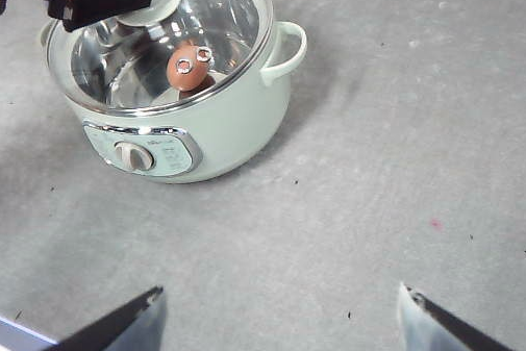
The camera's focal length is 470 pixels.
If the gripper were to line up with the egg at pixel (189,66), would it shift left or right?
left

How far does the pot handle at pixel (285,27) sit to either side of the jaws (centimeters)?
left: 0.4

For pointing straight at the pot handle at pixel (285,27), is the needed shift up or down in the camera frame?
up

